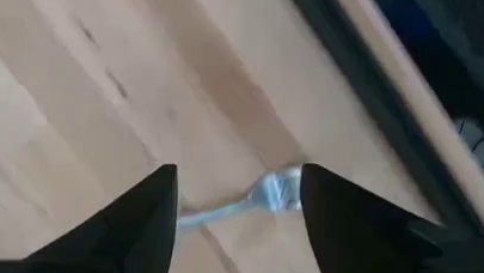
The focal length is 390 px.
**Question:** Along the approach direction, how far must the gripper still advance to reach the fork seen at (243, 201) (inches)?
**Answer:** Approximately 5.6 inches.

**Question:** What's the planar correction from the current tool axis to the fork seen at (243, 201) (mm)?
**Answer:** It's 19 millimetres to the right and 102 millimetres down in the gripper's frame.

